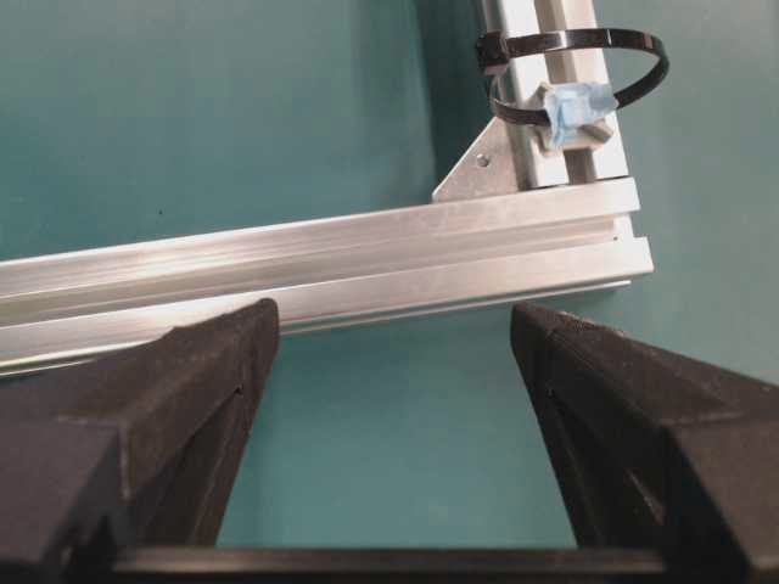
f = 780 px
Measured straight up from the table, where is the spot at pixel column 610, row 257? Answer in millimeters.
Around 29 mm.

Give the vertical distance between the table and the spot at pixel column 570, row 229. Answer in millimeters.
Around 25 mm.

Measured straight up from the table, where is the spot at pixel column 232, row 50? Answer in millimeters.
Around 0 mm.

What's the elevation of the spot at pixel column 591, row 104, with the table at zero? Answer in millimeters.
Around 37 mm.

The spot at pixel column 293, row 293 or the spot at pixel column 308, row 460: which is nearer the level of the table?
The spot at pixel column 308, row 460.

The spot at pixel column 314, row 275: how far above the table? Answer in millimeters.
Around 25 mm.

